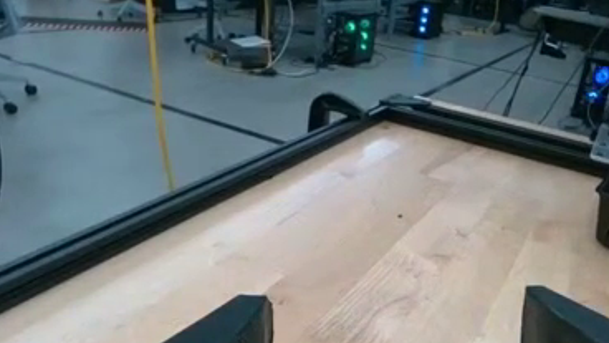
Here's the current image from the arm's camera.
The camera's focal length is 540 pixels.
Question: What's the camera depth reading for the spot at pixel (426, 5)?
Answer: Roughly 18.1 feet

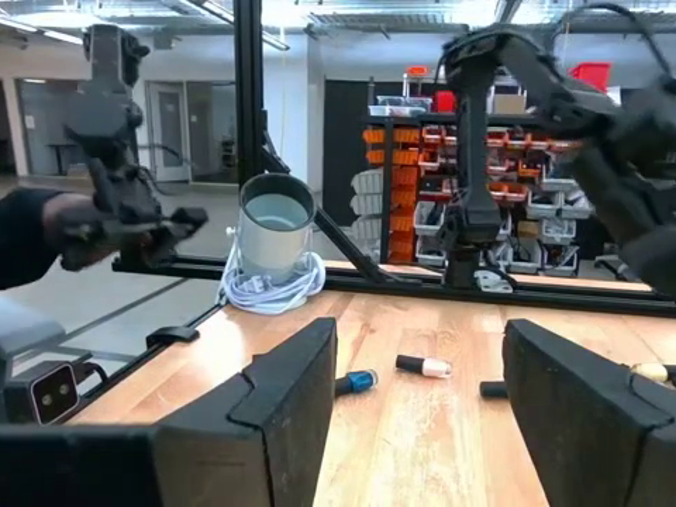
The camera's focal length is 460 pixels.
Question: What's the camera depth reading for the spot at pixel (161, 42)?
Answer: Roughly 17.3 feet

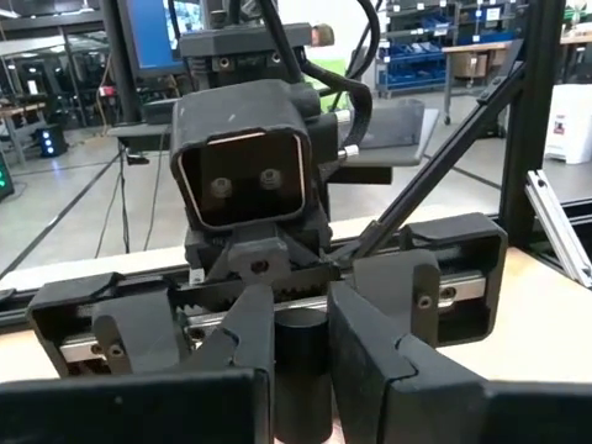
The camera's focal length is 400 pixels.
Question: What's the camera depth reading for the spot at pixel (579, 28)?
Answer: Roughly 11.1 feet

